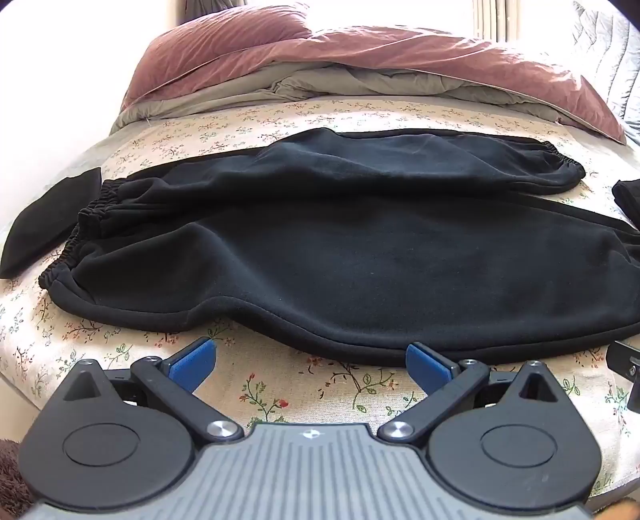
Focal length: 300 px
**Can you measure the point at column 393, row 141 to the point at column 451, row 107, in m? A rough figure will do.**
0.35

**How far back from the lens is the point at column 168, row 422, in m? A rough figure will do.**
0.06

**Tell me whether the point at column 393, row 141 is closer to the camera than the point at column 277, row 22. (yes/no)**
Yes.

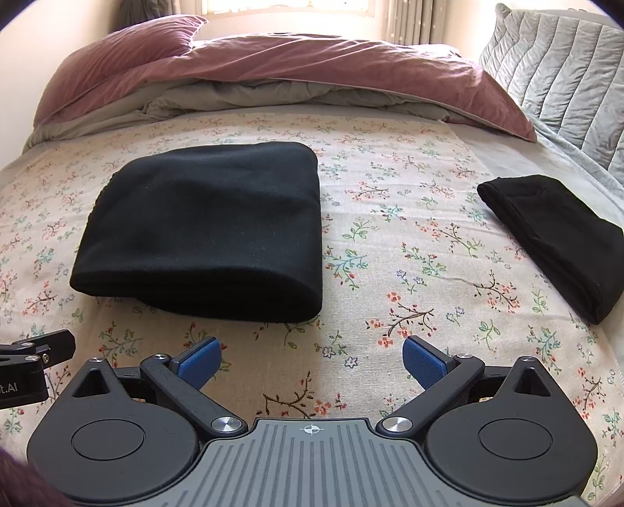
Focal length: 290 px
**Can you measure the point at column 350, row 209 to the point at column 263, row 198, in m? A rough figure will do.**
0.12

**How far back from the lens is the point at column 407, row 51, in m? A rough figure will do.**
0.63

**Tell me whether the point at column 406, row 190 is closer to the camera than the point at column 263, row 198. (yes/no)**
No.

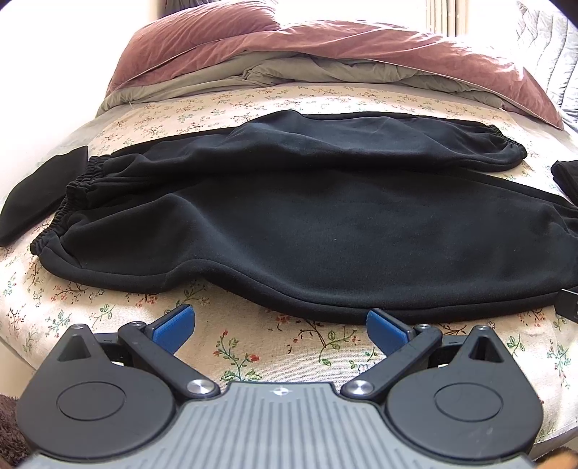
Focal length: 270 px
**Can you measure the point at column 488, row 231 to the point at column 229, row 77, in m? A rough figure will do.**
0.78

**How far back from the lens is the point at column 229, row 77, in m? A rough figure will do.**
0.69

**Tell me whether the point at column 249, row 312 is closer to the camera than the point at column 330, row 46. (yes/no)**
Yes.

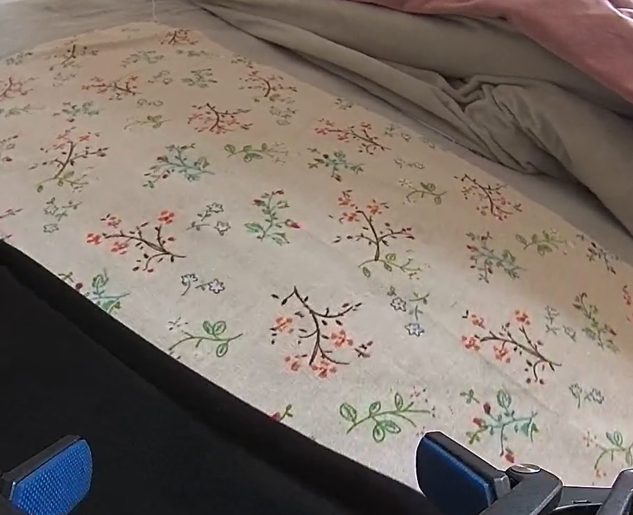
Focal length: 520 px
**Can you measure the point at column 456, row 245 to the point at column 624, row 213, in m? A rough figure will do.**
0.18

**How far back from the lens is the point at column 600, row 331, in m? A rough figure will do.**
0.29

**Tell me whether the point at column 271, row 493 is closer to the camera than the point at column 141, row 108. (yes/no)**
Yes.

